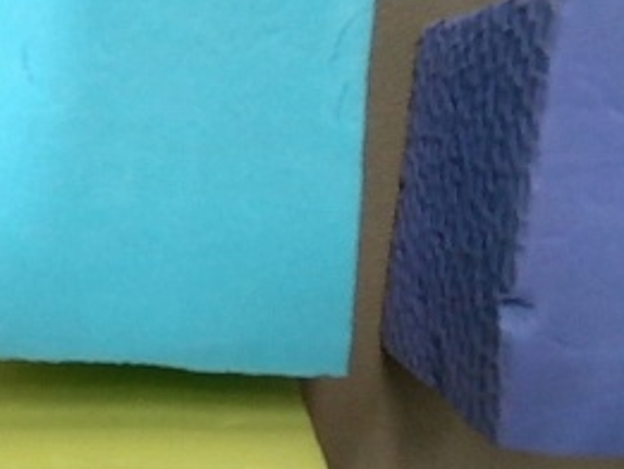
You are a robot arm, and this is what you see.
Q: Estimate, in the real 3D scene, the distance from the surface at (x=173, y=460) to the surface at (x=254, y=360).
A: Close to 1.6 cm.
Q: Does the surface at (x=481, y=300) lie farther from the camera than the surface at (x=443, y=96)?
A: No.
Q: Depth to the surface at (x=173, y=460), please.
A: Estimated at 10.9 cm.
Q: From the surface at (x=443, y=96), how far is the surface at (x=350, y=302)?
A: I get 5.1 cm.
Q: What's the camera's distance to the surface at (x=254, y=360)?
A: Roughly 11.4 cm from the viewpoint.
